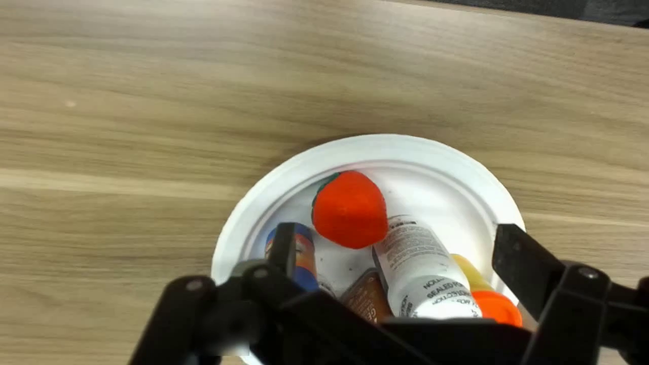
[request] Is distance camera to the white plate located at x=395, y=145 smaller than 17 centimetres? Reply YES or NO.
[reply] NO
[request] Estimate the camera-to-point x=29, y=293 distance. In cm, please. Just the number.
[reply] 26.1
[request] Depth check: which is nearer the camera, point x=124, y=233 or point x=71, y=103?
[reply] point x=71, y=103
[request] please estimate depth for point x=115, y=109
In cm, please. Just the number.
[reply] 21.9
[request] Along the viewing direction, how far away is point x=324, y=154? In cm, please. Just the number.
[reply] 22.0
